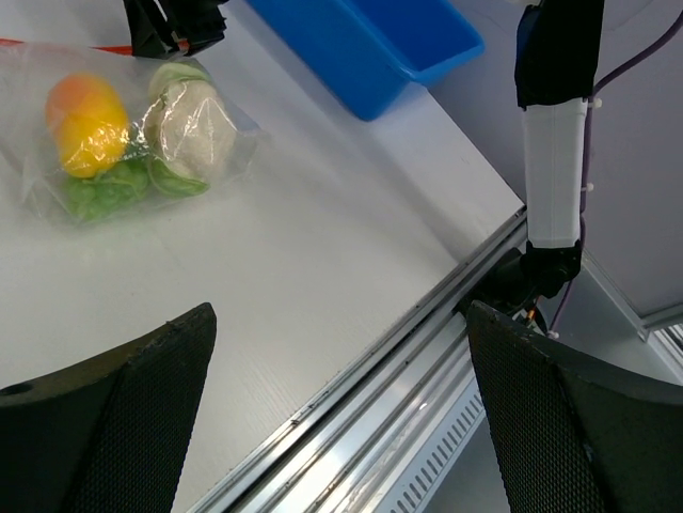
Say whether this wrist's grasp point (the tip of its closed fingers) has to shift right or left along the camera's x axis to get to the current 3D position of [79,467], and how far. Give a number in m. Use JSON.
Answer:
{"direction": "left", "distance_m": 0.046}

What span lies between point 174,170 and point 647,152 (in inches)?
28.82

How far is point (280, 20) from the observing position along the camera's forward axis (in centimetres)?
64.6

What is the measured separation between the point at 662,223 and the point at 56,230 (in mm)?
881

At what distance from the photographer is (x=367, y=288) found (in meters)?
0.51

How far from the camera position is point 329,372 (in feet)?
1.42

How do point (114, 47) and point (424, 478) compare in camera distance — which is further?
point (114, 47)

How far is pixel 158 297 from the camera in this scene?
15.13 inches

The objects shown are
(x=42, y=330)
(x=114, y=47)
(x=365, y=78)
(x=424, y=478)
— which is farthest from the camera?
(x=365, y=78)

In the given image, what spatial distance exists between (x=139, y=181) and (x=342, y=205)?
10.03 inches

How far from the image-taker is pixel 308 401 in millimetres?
409

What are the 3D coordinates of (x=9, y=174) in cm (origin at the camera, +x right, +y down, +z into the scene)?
(-30.1, -7.6, 37.0)

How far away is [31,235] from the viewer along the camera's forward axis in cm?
35.6

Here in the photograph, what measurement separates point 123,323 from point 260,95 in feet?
1.20

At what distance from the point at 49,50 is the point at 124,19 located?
0.375ft

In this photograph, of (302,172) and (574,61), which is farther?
(302,172)

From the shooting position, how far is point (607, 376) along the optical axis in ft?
0.28

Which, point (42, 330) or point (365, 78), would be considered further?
point (365, 78)

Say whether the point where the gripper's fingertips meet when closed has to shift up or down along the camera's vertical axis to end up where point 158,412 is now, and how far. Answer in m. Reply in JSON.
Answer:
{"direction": "down", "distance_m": 0.020}

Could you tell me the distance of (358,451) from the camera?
1.342 ft

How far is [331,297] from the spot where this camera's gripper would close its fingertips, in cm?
33.0

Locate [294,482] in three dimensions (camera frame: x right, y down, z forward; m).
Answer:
(-0.046, 0.197, 0.368)

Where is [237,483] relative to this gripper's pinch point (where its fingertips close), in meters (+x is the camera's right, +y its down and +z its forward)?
(-0.088, 0.169, 0.197)

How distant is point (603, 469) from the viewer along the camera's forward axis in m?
0.07

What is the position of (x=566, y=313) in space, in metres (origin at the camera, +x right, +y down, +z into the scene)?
(0.367, 0.089, 0.688)

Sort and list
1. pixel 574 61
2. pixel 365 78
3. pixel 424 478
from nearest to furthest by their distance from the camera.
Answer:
pixel 574 61
pixel 424 478
pixel 365 78

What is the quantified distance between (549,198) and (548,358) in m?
0.42
